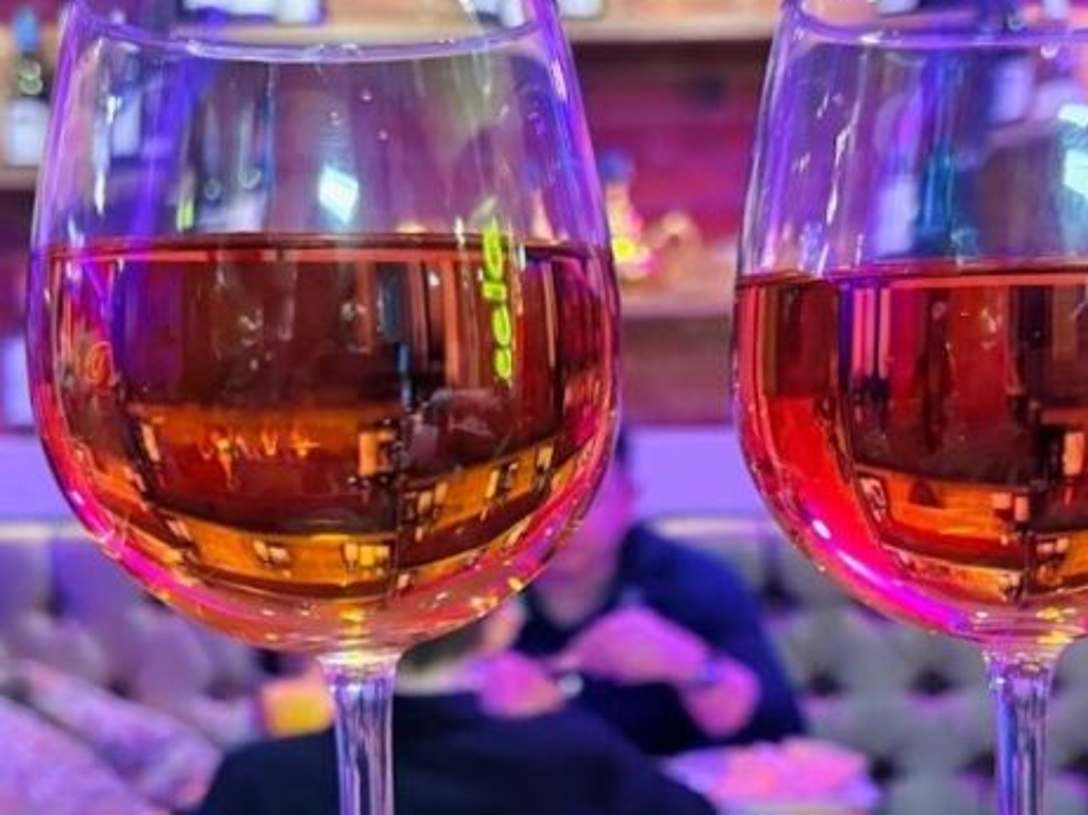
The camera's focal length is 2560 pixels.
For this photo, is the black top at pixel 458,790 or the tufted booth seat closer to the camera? The black top.
